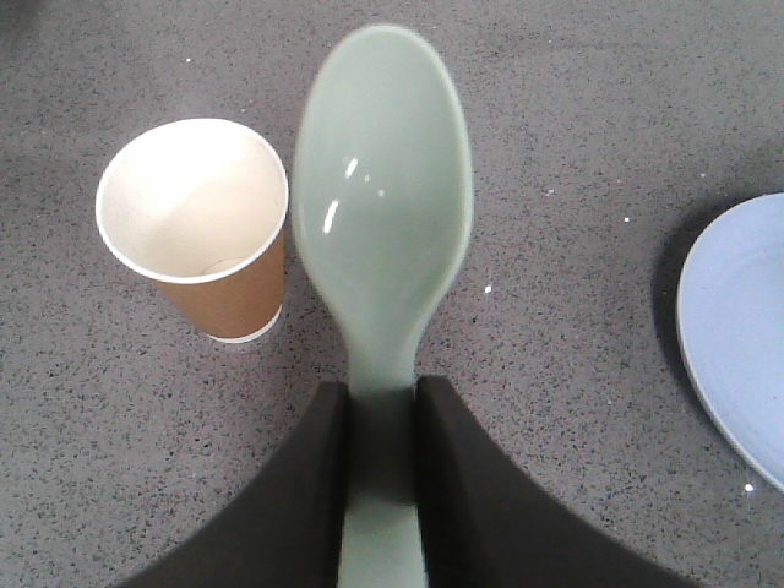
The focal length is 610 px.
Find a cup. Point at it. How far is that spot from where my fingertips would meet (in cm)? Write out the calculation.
Where the fingertips would meet: at (381, 420), depth: about 12.0 cm
Cup: at (197, 226), depth: about 34.8 cm
Forward = object depth - fingertip depth = 34.8 - 12.0 = 22.8 cm
Right of the fingertips: about -10.5 cm
Down from the fingertips: about -5.4 cm
Distance = sqrt(forward^2 + right^2 + down^2) = sqrt(22.8^2 + (-10.5)^2 + (-5.4)^2) = 25.7 cm
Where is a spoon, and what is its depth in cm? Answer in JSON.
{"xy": [382, 221], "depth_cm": 14.2}
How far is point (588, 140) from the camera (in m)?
0.469
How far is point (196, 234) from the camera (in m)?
0.351
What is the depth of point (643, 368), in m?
0.389
